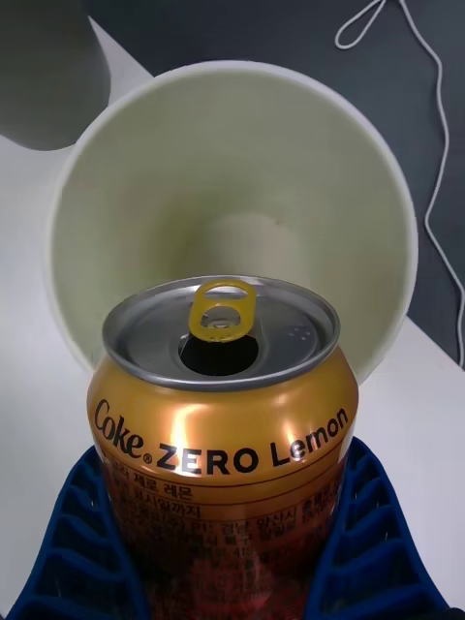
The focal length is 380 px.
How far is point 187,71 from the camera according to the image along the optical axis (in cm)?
20.6

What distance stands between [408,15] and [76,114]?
3.960 feet

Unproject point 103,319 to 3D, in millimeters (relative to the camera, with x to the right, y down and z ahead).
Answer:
(-85, 4, 257)

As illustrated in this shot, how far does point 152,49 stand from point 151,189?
1122 mm

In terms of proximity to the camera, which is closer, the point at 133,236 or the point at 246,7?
the point at 133,236

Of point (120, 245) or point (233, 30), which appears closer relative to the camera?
point (120, 245)

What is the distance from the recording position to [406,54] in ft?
3.674

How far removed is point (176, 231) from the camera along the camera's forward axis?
38.2 centimetres

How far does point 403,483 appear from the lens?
0.445m

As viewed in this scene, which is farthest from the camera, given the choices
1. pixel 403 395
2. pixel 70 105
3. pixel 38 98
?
pixel 403 395

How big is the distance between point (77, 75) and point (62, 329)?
1.013 ft

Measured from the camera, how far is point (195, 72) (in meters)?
0.206

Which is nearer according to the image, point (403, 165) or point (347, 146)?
point (347, 146)

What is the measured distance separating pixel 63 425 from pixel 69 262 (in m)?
0.299

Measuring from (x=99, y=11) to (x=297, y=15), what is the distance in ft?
1.995

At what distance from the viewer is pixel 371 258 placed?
24.5 centimetres

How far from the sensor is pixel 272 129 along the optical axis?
248mm

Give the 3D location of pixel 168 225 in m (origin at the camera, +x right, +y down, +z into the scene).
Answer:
(-0.057, -0.083, 0.359)

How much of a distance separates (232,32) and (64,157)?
3.255ft

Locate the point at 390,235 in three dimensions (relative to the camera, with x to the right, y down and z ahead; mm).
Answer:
(92, -44, 215)

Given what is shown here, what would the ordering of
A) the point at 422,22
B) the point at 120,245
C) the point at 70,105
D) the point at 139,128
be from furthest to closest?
the point at 422,22 → the point at 70,105 → the point at 120,245 → the point at 139,128

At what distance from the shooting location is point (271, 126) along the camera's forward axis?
246 millimetres

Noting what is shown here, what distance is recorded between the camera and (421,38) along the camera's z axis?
112.8 centimetres
